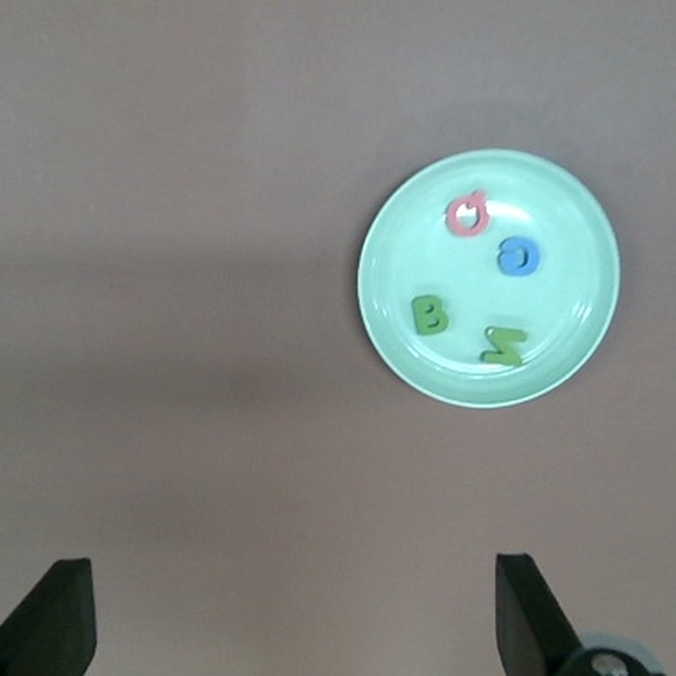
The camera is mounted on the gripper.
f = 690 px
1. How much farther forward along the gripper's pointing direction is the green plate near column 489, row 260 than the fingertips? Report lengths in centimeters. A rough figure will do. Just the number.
39
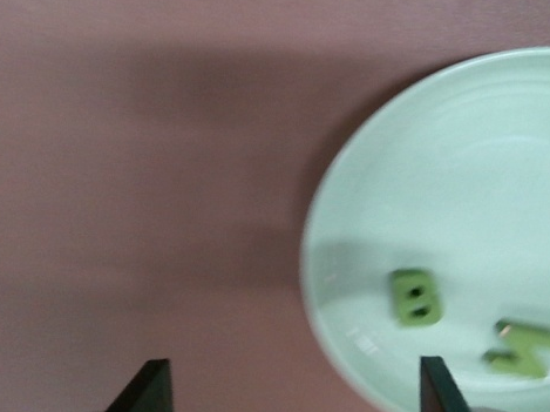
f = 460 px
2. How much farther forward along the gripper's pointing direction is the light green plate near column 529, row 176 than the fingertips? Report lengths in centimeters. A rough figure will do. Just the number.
6
